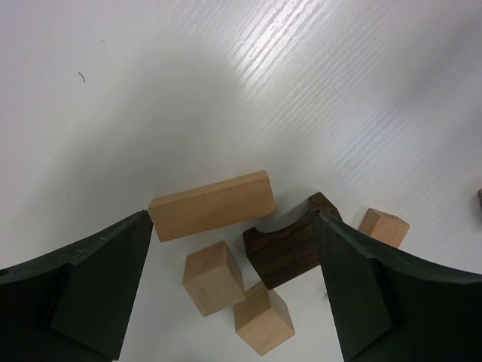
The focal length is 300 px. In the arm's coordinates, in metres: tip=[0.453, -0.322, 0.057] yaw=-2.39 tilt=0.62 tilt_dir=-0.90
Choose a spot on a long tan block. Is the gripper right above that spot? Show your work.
Long tan block: at (236, 200)
Where the gripper would land: (229, 200)
Offset right in the image ≈ 0.004 m
Offset up in the image ≈ -0.001 m
Image right, in the arm's axes = (cos(yaw), sin(yaw)) = (cos(-2.39), sin(-2.39)) = (-0.731, -0.683)
Image up, in the arm's axes = (-sin(yaw), cos(yaw)) = (0.683, -0.731)
Move = offset right × image right + offset up × image up = 0.004 × (-0.731, -0.683) + (-0.001) × (0.683, -0.731) = (-0.004, -0.002) m
Target = tip + move = (0.453, -0.322) + (-0.004, -0.002) = (0.449, -0.324) m
Length of the move = √((-0.004)² + (-0.002)²) = 0.004 m
Lined up (within 0.02 m)? 0.004 < 0.02, so yes
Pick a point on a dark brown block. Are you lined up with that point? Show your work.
Dark brown block: at (282, 254)
Where the gripper would land: (229, 200)
Offset right in the image ≈ 0.030 m
Offset up in the image ≈ -0.031 m
Image right, in the arm's axes = (cos(yaw), sin(yaw)) = (cos(-2.39), sin(-2.39)) = (-0.731, -0.683)
Image up, in the arm's axes = (-sin(yaw), cos(yaw)) = (0.683, -0.731)
Move = offset right × image right + offset up × image up = 0.030 × (-0.731, -0.683) + (-0.031) × (0.683, -0.731) = (-0.043, 0.002) m
Target = tip + move = (0.453, -0.322) + (-0.043, 0.002) = (0.410, -0.320) m
Length of the move = √((-0.043)² + 0.002²) = 0.043 m
Lined up (within 0.02 m)? 0.043 ≥ 0.02, so no
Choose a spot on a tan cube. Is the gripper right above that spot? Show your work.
Tan cube: at (263, 323)
Where the gripper would land: (229, 200)
Offset right in the image ≈ 0.020 m
Offset up in the image ≈ -0.081 m
Image right, in the arm's axes = (cos(yaw), sin(yaw)) = (cos(-2.39), sin(-2.39)) = (-0.731, -0.683)
Image up, in the arm's axes = (-sin(yaw), cos(yaw)) = (0.683, -0.731)
Move = offset right × image right + offset up × image up = 0.020 × (-0.731, -0.683) + (-0.081) × (0.683, -0.731) = (-0.070, 0.046) m
Target = tip + move = (0.453, -0.322) + (-0.070, 0.046) = (0.383, -0.276) m
Length of the move = √((-0.070)² + 0.046²) = 0.084 m
Lined up (within 0.02 m)? 0.084 ≥ 0.02, so no
